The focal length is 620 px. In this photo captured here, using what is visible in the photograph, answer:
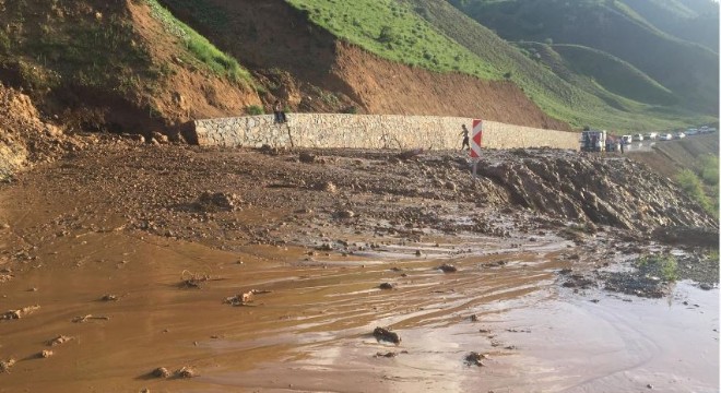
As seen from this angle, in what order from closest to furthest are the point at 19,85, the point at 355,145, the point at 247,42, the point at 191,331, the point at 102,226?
the point at 191,331, the point at 102,226, the point at 19,85, the point at 355,145, the point at 247,42

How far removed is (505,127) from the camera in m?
33.2

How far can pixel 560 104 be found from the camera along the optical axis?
60.5m

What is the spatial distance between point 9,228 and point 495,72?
4348 cm

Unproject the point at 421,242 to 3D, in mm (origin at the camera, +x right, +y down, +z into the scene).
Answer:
(929, 711, 9531)

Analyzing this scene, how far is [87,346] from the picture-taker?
202 inches

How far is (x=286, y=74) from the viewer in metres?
24.2

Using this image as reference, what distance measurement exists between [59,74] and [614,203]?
17.7 meters

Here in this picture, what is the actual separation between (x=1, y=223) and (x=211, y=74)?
11.0 metres

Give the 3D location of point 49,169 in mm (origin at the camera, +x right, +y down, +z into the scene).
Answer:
(-5558, -479, 11125)

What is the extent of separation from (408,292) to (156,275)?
112 inches

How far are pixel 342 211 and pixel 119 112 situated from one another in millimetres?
7379

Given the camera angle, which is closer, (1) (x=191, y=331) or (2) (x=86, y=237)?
(1) (x=191, y=331)

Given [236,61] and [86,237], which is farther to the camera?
[236,61]

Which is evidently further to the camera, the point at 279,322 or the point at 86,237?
the point at 86,237

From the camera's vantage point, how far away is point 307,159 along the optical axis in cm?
1478

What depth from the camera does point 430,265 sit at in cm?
837

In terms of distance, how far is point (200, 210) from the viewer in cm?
953

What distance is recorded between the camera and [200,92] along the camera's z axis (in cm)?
1744

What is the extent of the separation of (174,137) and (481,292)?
997cm

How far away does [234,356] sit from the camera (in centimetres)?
509

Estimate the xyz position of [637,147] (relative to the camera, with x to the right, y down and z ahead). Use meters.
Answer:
(20.34, -3.57, 45.69)

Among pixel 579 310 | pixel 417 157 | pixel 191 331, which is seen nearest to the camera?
pixel 191 331
